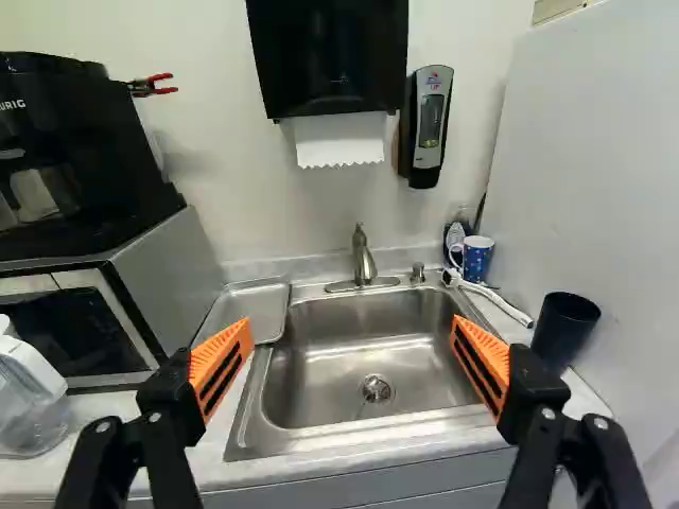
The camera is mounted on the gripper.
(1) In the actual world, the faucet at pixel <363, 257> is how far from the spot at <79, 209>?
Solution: 66.9 centimeters
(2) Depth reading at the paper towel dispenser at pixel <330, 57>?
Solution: 44.4 centimeters
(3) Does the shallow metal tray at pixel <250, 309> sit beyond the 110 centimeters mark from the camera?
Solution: no
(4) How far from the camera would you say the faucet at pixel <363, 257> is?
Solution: 78.4 centimeters
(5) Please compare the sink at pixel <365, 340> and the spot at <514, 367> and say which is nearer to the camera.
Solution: the spot at <514, 367>
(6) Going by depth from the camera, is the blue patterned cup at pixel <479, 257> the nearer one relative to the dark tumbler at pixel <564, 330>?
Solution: no
